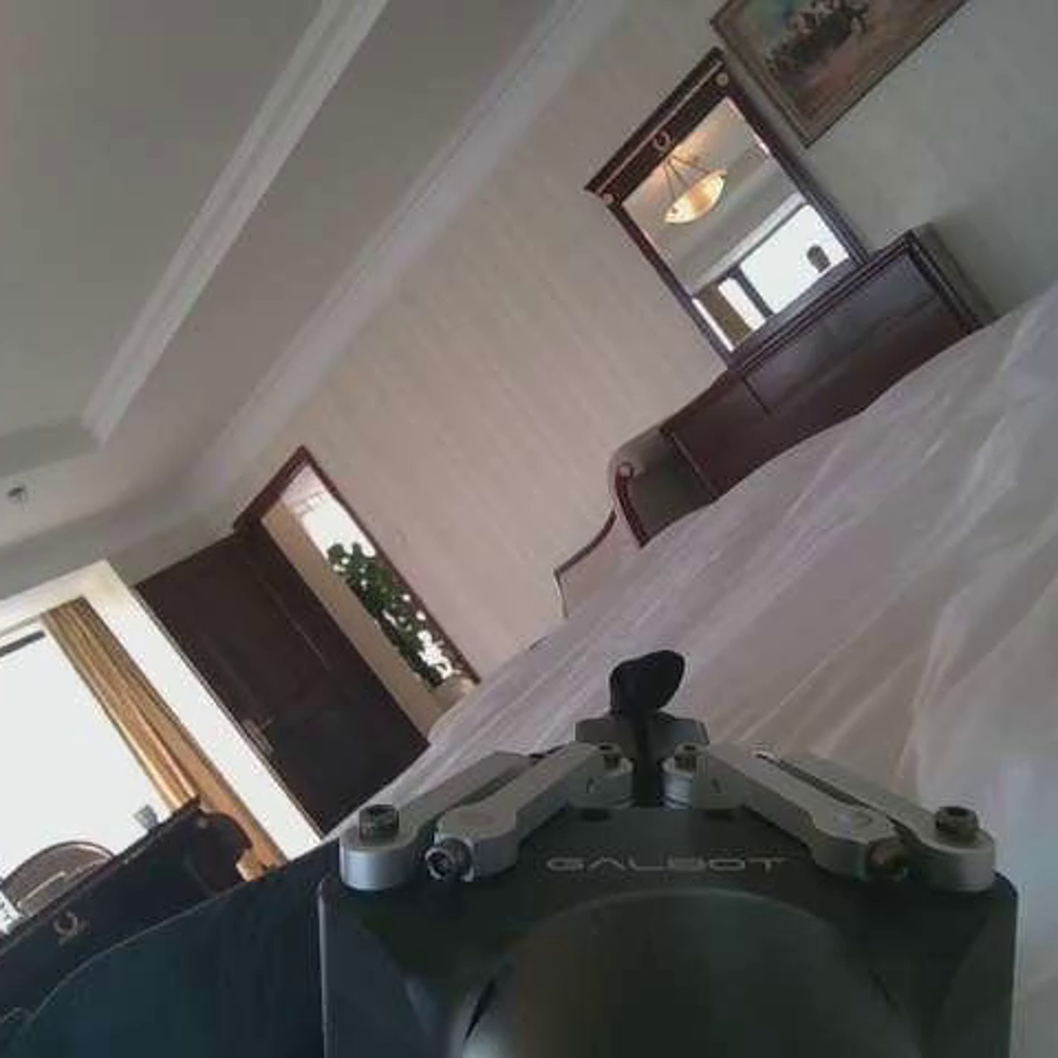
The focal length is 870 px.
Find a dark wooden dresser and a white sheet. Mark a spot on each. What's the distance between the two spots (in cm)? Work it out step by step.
Dark wooden dresser: at (876, 325), depth ≈ 293.4 cm
White sheet: at (1017, 594), depth ≈ 38.9 cm
Gap across the image ≈ 107.4 cm
Depth gap = 293.4 - 38.9 = 254.5 cm
Straight-line distance = sqrt(gap across the image^2 + depth gap^2) = sqrt(107.4^2 + 254.5^2) = 276.2 cm
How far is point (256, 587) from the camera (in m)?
5.23
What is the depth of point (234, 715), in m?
4.81
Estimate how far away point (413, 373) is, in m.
4.43
